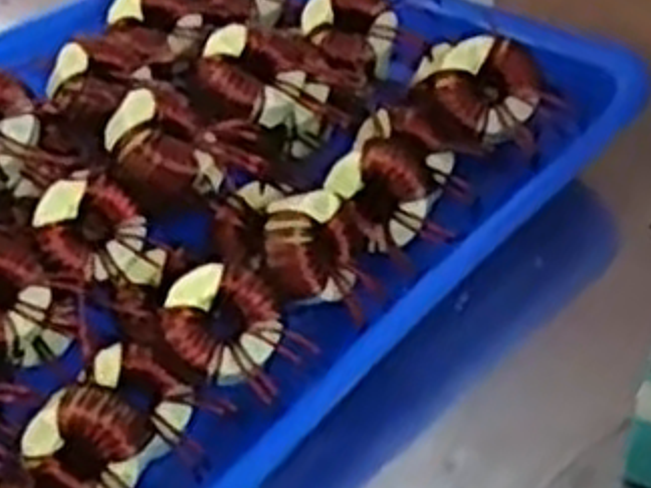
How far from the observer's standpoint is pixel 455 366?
1.643 feet

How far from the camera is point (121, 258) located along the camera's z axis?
0.47 metres

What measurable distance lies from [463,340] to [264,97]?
0.12 metres

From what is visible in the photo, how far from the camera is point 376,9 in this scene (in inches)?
21.88

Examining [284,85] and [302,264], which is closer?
[302,264]

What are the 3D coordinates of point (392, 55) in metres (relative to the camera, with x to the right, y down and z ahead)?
(0.028, -0.078, 0.553)

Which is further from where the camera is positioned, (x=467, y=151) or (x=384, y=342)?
(x=467, y=151)

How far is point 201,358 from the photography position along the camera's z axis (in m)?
0.44

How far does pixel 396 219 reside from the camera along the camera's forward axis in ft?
1.58

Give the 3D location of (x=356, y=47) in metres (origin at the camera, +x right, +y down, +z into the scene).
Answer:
(0.012, -0.079, 0.539)

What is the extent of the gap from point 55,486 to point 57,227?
3.71 inches

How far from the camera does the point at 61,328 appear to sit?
478mm

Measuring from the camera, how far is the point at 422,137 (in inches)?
20.37

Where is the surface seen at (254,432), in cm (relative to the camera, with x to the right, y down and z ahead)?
(-2.3, 6.0, 42.4)

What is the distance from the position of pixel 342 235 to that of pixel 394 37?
4.62 inches

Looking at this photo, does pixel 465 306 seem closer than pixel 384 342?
No

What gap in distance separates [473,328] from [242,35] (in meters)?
0.14

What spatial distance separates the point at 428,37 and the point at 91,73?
0.443ft

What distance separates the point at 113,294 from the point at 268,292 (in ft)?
0.20

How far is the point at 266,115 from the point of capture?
495 mm

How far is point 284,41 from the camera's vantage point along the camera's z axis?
507mm
